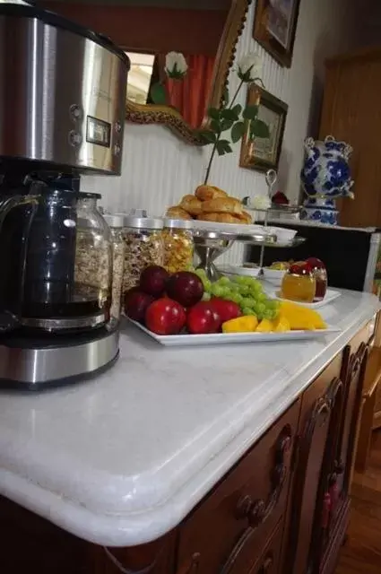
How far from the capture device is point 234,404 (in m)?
0.60

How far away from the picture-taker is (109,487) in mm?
423

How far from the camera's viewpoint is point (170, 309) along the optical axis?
0.85 meters

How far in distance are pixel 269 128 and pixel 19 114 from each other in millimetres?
1730

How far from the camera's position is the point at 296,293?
51.2 inches

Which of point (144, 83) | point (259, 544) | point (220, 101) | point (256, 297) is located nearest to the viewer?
point (259, 544)

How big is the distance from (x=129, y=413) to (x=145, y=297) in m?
0.38

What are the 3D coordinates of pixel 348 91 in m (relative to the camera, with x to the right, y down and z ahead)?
(0.80, -0.99, 2.56)

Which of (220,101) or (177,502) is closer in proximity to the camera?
(177,502)

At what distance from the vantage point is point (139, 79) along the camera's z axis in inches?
47.3

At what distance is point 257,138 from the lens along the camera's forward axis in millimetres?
2029

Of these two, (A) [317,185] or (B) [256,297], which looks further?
(A) [317,185]

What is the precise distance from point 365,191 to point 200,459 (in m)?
2.31

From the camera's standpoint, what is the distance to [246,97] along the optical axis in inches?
74.5

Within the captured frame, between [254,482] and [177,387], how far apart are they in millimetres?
170

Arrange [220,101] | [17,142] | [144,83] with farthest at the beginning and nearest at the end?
[220,101] > [144,83] > [17,142]

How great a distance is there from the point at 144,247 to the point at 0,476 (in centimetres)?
61

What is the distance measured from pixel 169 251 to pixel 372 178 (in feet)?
5.70

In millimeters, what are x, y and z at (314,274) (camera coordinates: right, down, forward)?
(328, -32, 1345)

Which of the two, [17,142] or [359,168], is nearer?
[17,142]

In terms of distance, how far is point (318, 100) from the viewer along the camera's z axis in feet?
9.08

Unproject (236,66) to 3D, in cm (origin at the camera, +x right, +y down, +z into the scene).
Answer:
(16, -75, 172)

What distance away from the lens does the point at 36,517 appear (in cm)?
48
